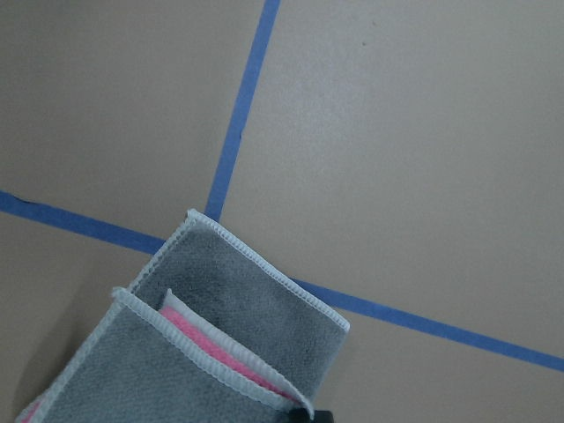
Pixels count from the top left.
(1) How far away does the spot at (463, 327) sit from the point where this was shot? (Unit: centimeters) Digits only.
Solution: 30.3
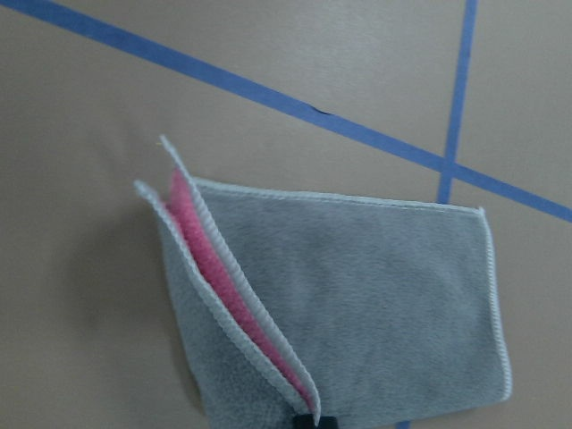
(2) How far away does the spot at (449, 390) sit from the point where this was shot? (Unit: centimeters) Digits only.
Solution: 25.3
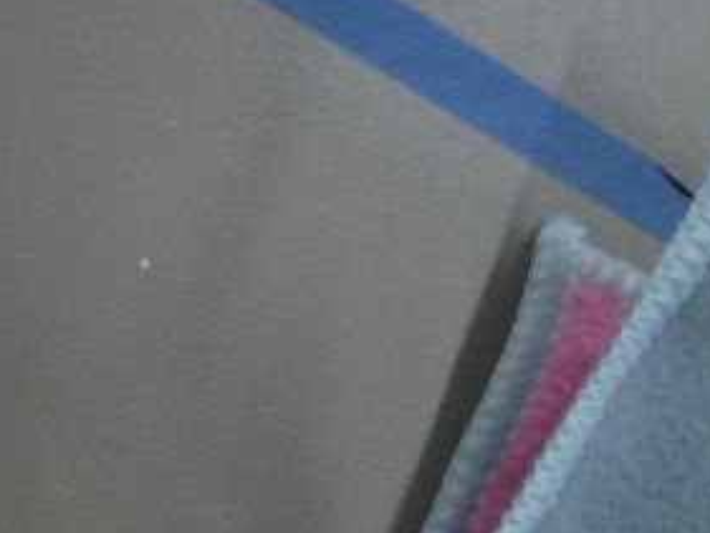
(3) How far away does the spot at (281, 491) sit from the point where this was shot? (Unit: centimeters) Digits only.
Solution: 15.9
